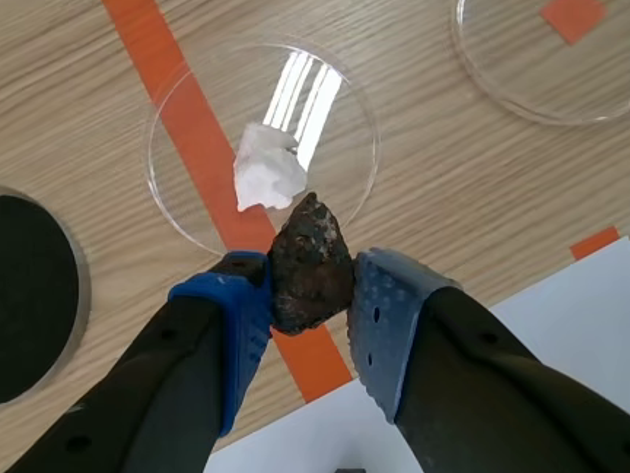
Input: What's the z-distance of point column 404, row 320 from the camera? In mm, please.
Output: Somewhere near 121 mm.
Input: Estimate the camera's range to the orange tape at column 140, row 24. In mm, please.
Output: The camera is 241 mm from the orange tape at column 140, row 24.
Input: Looking at this photo, is point column 162, row 393 farther from the camera than point column 226, row 27? True or false?
Output: False.
Input: What's the z-distance of point column 45, row 358 from the camera? In mm, please.
Output: Roughly 208 mm from the viewpoint.
Input: What's the depth of point column 407, row 317 in this frame? In mm, please.
Output: Roughly 119 mm.
Input: I'd like the distance from the camera to point column 102, row 50. In mm, please.
Output: I'd estimate 238 mm.
Input: Judging from the image, how far is the orange tape at column 140, row 24 from point column 45, row 358? In mm, please.
Output: About 143 mm apart.
Input: Depth estimate for point column 369, row 443, please. In mm, please.
Output: Around 210 mm.
